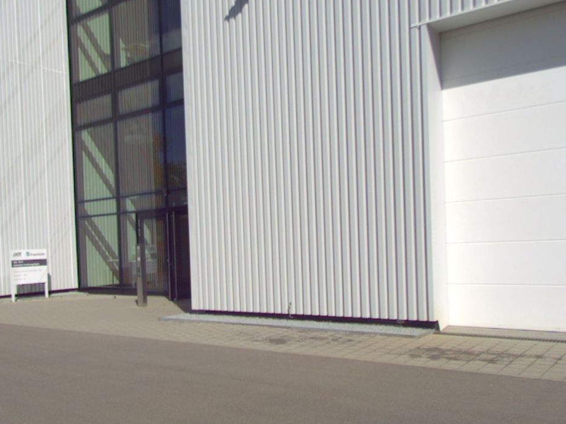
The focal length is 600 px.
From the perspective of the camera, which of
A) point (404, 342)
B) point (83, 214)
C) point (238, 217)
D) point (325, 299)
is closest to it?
point (404, 342)

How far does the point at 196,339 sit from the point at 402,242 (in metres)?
3.45

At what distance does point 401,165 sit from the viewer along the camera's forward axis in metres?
9.48

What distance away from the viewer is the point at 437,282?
30.5 feet

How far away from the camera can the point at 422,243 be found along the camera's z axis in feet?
30.5

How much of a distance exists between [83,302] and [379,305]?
1014 centimetres

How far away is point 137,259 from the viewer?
1759cm

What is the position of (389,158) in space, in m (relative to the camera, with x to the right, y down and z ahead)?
(1.55, -0.78, 9.59)

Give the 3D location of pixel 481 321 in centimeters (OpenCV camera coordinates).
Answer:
(289, 161, 949)

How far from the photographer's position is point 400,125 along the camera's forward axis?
375 inches

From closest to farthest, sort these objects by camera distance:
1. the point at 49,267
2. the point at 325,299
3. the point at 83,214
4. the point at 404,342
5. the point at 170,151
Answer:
the point at 404,342 → the point at 325,299 → the point at 170,151 → the point at 49,267 → the point at 83,214

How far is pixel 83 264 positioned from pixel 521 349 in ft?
49.4

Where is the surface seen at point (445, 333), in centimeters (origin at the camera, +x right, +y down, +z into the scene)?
(234, 175, 925)

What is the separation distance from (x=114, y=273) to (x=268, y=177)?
38.8 ft

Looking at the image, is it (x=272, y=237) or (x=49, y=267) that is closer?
(x=272, y=237)

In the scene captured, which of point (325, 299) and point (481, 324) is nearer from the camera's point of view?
point (481, 324)

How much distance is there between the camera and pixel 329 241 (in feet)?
33.1

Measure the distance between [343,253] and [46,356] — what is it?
4912 mm

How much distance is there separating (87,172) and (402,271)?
45.0ft

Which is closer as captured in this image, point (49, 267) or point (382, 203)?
point (382, 203)

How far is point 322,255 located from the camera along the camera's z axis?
33.3ft

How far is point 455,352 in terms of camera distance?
787cm

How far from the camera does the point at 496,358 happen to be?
7389 millimetres
